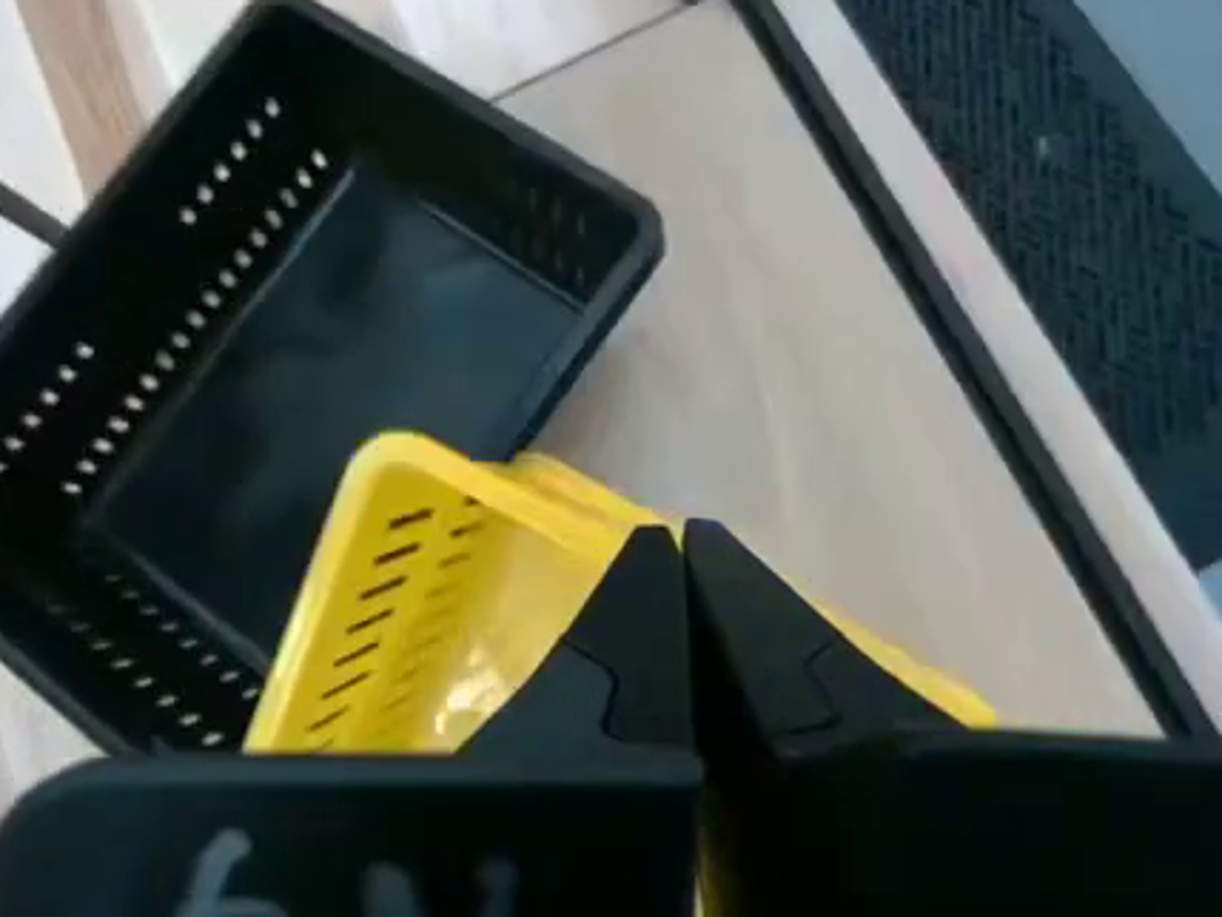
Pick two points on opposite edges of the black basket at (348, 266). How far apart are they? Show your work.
Physical size: about 15.7 cm
Opposite edges: (28, 678), (482, 104)
Size in pixels = sqrt((482 - 28)^2 + (678 - 104)^2) = 732 px
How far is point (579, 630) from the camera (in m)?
0.077
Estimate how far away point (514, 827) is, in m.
0.035
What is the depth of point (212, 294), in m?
0.248
